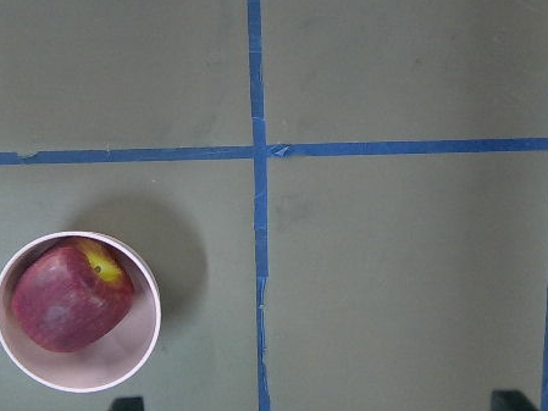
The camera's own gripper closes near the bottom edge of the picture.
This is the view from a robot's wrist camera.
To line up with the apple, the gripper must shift left.
